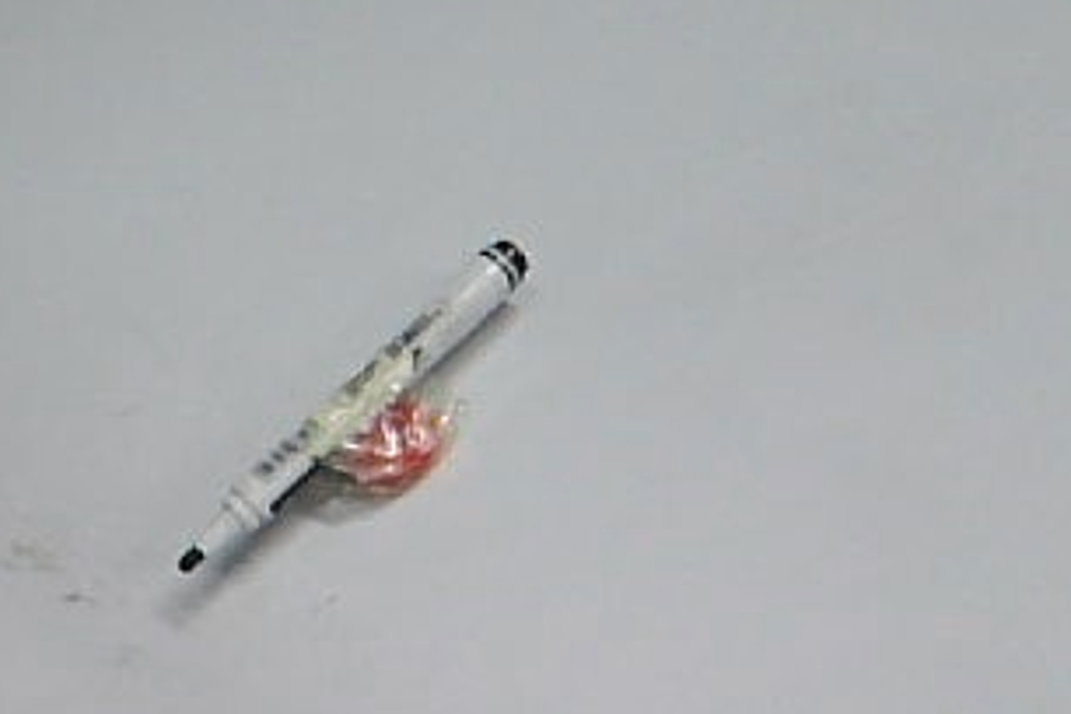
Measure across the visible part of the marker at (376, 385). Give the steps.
Real span ≈ 13.6 cm
Endpoints: (180, 568), (521, 252)
Span in the image = √((521 − 180)² + (568 − 252)²) = 465 px
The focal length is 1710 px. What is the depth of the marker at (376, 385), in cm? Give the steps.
Depth = focal length × real span ÷ span in the image = 1710 × 13.6 ÷ 465 = 50.0 cm
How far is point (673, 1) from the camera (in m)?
0.54
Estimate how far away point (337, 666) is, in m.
0.46
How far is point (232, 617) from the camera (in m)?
0.48
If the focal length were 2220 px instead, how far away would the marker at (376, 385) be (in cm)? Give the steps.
Depth = focal length × real span ÷ span in the image = 2220 × 13.6 ÷ 465 = 64.9 cm
